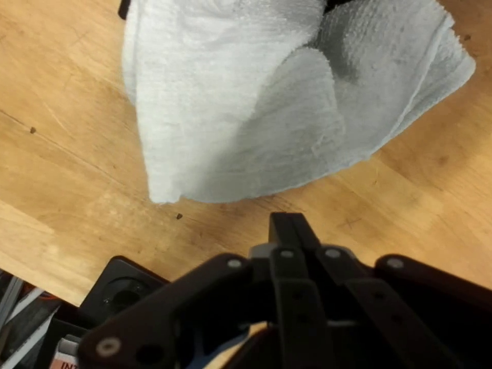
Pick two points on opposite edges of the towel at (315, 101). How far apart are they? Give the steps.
True size: about 15.7 cm
Opposite edges: (131, 101), (439, 101)
Size in the image = 439 - 131 = 308 px
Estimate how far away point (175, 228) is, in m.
0.370
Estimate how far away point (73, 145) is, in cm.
34.1
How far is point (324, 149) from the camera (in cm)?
17.0
